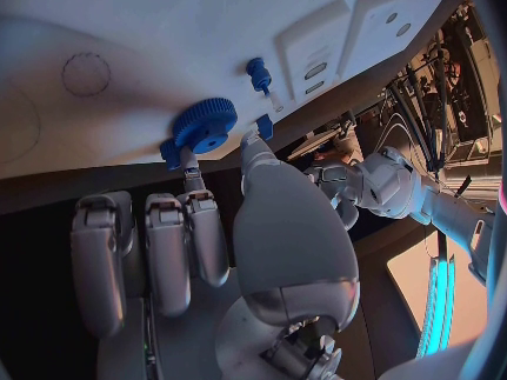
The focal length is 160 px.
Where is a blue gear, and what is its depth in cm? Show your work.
Position in the image: (205, 126)
Edges: (174, 142), (234, 112)
Size in pixels = sqrt((234 - 174)^2 + (142 - 112)^2) = 67 px
Real size ≈ 5.4 cm
Depth = focal length * real size / size in pixels = 160 * 5.4 / 67 = 12.9 cm
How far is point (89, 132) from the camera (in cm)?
7.5
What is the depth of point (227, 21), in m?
0.061
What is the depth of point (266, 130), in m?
0.195
